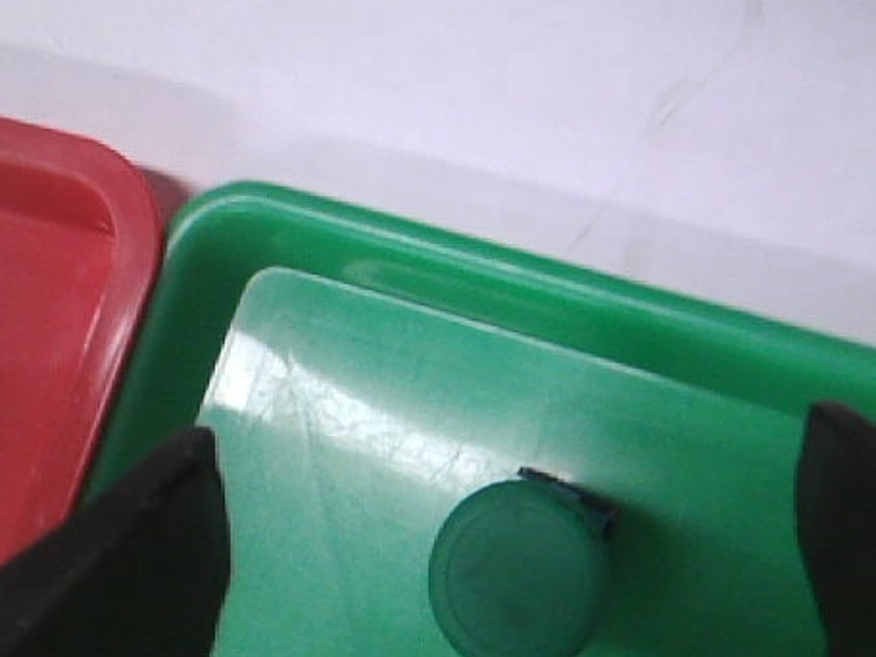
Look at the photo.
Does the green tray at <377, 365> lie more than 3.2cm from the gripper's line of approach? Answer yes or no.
yes
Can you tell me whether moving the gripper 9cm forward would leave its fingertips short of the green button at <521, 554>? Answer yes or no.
no
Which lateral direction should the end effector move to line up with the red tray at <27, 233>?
left
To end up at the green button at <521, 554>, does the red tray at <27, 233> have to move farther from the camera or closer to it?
closer
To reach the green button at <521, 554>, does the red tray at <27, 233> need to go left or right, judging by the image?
right
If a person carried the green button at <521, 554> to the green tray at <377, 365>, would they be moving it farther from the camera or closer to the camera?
farther
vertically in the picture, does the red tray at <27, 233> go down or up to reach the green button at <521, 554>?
down
